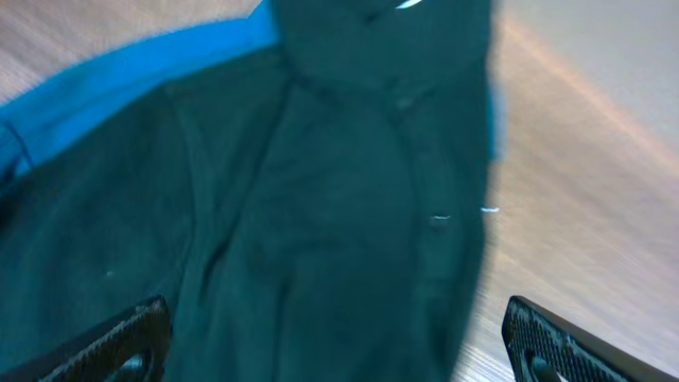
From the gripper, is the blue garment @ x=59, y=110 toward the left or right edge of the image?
left
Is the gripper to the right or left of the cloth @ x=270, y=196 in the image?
right
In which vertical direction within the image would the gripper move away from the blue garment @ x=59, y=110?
down
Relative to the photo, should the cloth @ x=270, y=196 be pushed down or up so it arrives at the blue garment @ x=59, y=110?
up
